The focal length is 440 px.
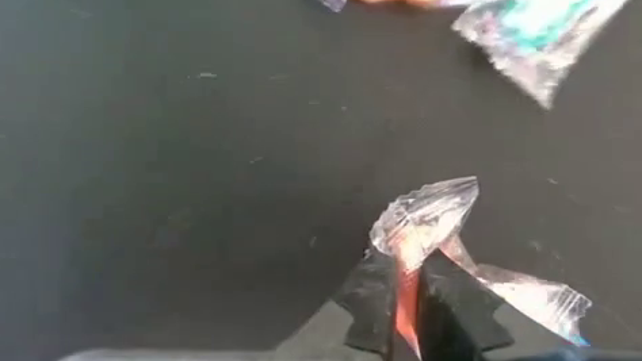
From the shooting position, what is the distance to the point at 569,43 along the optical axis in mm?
135

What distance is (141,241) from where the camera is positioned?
0.387 ft

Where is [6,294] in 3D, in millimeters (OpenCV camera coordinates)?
(-76, 28, 113)

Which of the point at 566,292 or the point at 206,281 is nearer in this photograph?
the point at 206,281

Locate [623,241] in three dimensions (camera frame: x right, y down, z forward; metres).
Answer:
(0.108, 0.022, 0.144)

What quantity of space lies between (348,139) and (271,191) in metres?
0.026

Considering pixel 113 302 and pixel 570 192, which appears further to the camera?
pixel 570 192

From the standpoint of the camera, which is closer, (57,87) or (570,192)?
(57,87)

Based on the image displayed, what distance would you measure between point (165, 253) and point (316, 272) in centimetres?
4.0

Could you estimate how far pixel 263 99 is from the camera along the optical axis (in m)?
0.122

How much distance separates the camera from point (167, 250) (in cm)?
11.9

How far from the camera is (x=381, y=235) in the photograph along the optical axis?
0.407ft

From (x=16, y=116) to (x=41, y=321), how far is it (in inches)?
1.98

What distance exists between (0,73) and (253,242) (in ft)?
0.236

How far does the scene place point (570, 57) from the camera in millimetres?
136

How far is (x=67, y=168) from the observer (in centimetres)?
11.5

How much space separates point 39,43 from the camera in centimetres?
11.3
